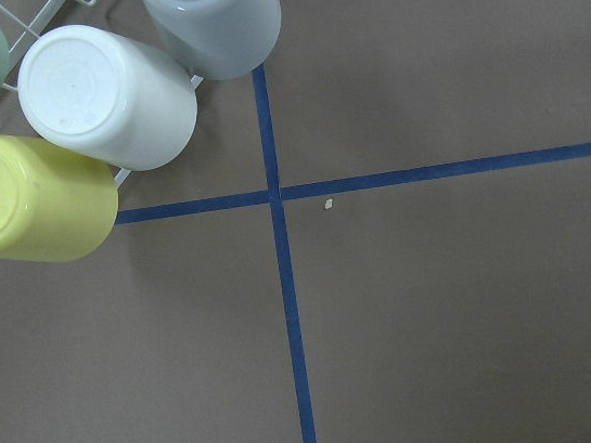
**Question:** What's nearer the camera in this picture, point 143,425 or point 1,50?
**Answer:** Point 1,50.

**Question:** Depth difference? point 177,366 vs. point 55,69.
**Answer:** 153 millimeters.

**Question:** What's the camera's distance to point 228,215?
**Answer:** 379 millimeters.

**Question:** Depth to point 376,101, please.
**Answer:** 374 millimeters.

